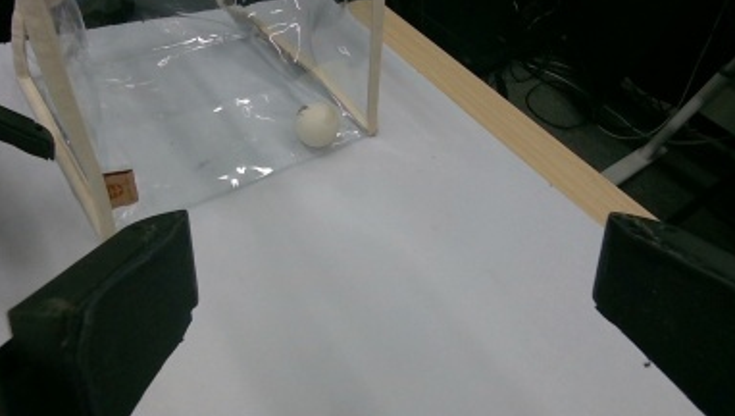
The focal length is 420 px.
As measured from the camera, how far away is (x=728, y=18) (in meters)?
1.302

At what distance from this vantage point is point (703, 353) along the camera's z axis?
68mm

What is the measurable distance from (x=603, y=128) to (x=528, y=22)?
53.4 centimetres

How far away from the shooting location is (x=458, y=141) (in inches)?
16.77

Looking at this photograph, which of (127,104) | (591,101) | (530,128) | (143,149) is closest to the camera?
(143,149)

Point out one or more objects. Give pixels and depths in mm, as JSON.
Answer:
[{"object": "white ball", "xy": [318, 124], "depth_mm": 357}]

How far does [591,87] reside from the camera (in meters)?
1.579

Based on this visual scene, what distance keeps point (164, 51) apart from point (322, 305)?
325 millimetres

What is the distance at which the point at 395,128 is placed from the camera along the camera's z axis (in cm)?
42.1

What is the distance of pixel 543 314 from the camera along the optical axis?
1.041 feet

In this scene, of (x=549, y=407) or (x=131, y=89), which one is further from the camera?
(x=131, y=89)

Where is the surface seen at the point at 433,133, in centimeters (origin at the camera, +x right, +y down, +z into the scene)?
(6.7, -7.6, 42.6)

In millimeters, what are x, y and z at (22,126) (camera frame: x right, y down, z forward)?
(-203, -48, 238)

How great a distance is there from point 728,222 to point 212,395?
1658 millimetres

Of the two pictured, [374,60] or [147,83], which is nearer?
[374,60]

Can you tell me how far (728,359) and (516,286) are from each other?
0.901 feet

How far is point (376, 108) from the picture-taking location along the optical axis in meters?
0.390

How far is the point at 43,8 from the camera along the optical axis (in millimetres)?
181
